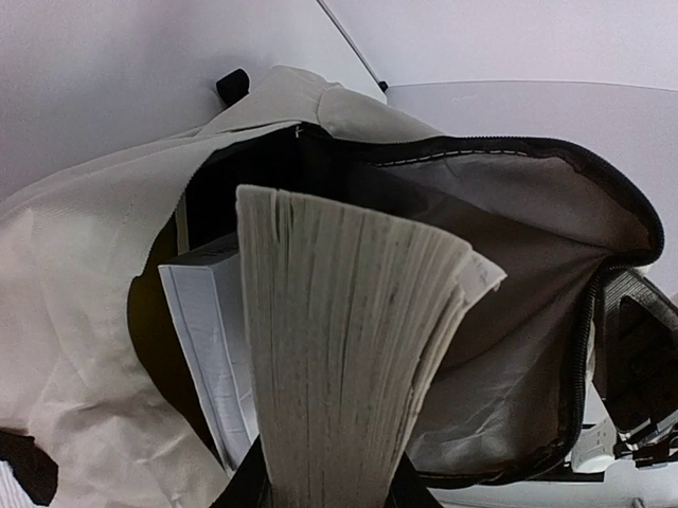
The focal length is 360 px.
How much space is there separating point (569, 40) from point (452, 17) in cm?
24.9

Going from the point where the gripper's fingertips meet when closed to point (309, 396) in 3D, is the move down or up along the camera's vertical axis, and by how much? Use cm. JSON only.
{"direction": "up", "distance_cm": 2.7}

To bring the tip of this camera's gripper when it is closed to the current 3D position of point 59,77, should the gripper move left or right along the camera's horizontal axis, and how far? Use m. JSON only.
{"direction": "left", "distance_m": 0.174}

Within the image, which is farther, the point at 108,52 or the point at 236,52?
the point at 236,52

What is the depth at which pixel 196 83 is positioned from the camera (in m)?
0.283

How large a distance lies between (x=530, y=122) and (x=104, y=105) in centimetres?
82.9

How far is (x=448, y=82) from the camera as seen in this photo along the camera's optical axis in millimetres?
798

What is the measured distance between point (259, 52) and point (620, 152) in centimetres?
78.7

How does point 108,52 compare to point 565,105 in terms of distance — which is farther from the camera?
point 565,105

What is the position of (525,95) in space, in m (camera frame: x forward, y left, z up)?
(0.721, -0.467, 0.362)

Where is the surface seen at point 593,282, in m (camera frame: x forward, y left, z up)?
(0.141, -0.127, -0.017)

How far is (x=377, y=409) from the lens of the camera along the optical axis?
5.6 cm

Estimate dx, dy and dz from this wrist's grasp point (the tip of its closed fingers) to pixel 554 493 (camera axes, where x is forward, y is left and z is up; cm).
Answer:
(49.3, -52.0, -51.8)

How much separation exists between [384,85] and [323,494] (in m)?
0.918

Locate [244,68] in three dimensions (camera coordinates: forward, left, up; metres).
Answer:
(0.340, 0.090, 0.189)

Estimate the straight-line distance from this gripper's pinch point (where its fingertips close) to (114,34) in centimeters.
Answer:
28.1

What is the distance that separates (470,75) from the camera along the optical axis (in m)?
0.746

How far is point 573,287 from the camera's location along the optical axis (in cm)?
15.0

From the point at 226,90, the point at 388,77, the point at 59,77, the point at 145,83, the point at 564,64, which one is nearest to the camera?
the point at 59,77

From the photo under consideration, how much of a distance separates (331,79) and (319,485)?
568 mm

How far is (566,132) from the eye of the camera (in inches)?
26.74

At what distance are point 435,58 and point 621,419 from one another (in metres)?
0.761

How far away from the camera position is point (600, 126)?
641mm

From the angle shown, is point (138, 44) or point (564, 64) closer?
point (138, 44)

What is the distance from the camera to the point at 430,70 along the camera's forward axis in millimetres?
750

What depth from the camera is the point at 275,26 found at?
0.386m

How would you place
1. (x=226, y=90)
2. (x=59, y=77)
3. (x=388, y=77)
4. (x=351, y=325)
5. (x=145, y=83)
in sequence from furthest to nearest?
(x=388, y=77), (x=226, y=90), (x=145, y=83), (x=59, y=77), (x=351, y=325)
